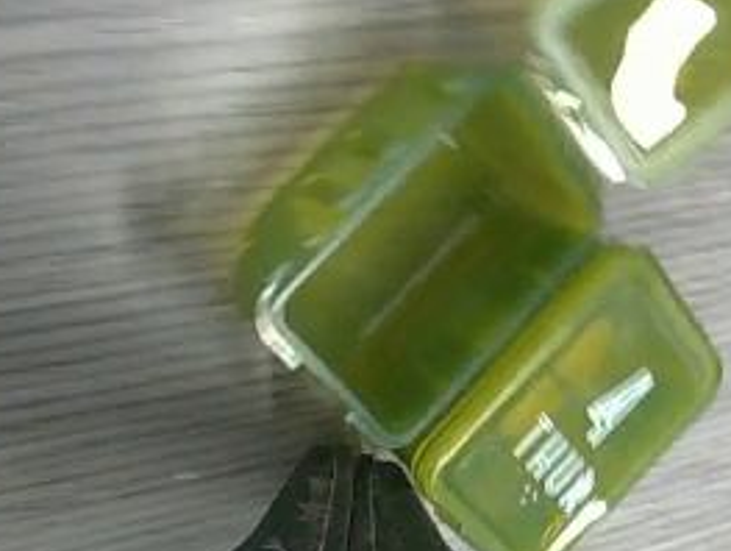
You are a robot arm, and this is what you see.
The camera depth at the surface at 170,162 is 12.9 cm.
The estimated depth of the surface at 548,313 from the camera is 12.8 cm.
Measured point to point, the surface at 93,84 and the surface at 412,432 are 5.3 cm apart.
The camera depth at the surface at 412,432 is 12.5 cm.
The distance from the surface at 170,162 to the surface at 70,454 is 3.8 cm.
The estimated depth of the surface at 104,299 from the camera is 13.0 cm.
